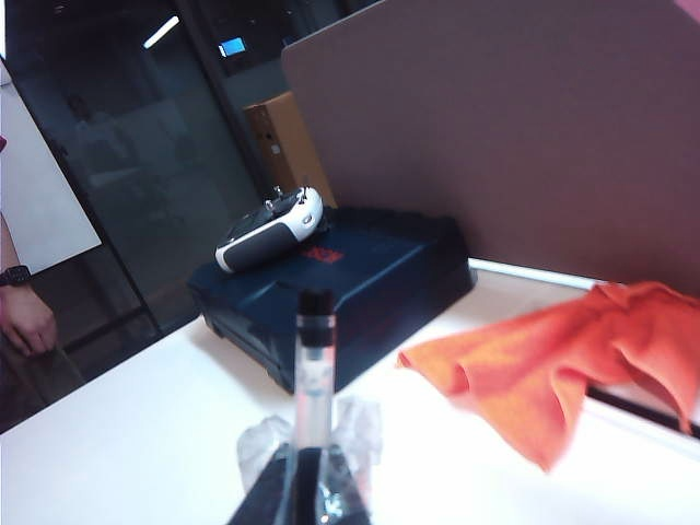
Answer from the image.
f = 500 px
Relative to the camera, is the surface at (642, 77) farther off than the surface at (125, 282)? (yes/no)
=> No.
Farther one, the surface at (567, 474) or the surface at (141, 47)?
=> The surface at (141, 47).
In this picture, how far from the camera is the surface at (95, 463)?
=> 562 millimeters.
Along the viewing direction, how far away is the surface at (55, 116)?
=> 2346 millimeters.
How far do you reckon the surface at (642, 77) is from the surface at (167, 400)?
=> 607 millimeters.
